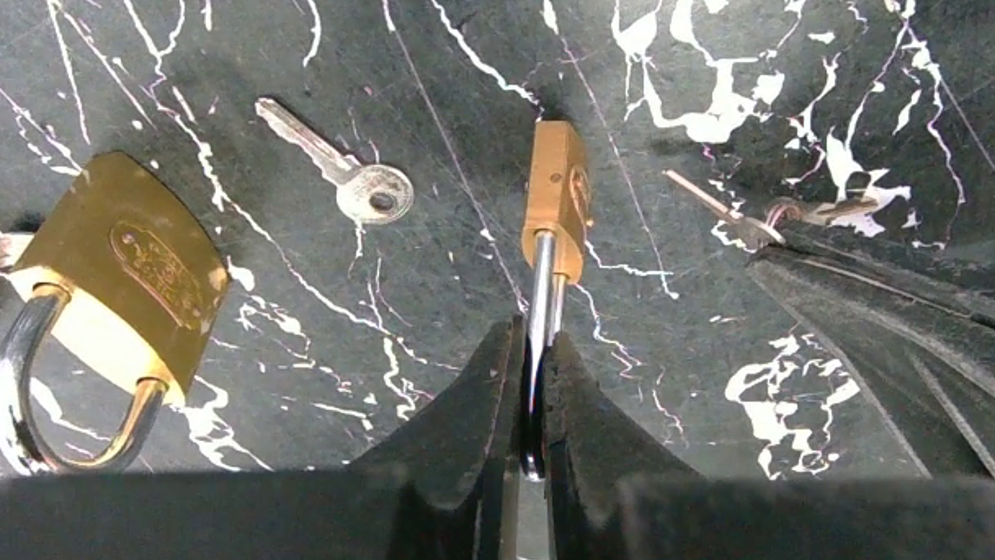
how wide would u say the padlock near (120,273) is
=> The real-world width of the padlock near (120,273) is close to 1.8 inches.
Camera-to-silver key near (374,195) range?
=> Looking through the camera, the silver key near (374,195) is about 7.0 inches away.
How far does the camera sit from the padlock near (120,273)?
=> The camera's distance to the padlock near (120,273) comes out to 6.0 inches.
